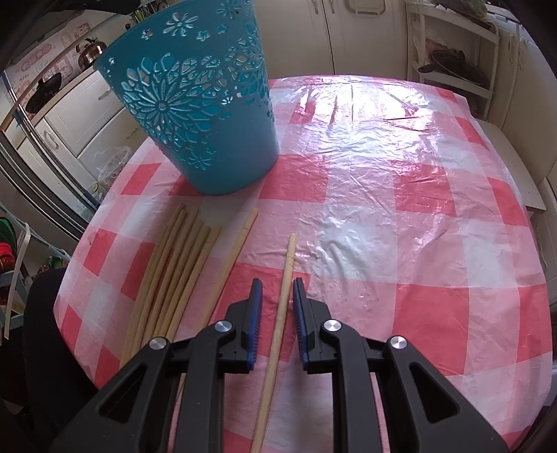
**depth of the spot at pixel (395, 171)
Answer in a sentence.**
The estimated depth of the spot at pixel (395, 171) from the camera is 6.2 in.

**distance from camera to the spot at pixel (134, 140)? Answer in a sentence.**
The distance between the camera and the spot at pixel (134, 140) comes out to 39.6 in.

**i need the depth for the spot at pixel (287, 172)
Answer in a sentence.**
The estimated depth of the spot at pixel (287, 172) from the camera is 7.2 in.

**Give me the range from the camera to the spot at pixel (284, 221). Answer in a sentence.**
The depth at the spot at pixel (284, 221) is 6.2 in.

